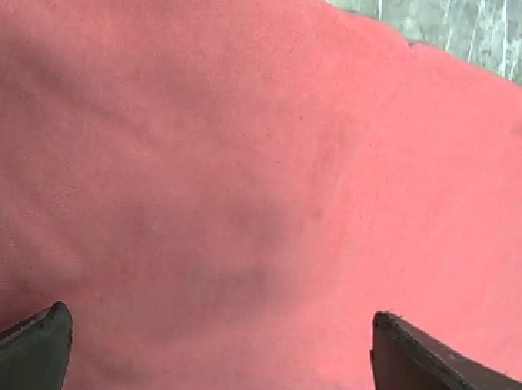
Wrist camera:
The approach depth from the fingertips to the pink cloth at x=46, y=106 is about 1.4 in.
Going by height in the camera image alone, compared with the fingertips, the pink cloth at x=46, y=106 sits higher.
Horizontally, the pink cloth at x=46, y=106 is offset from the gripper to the left.
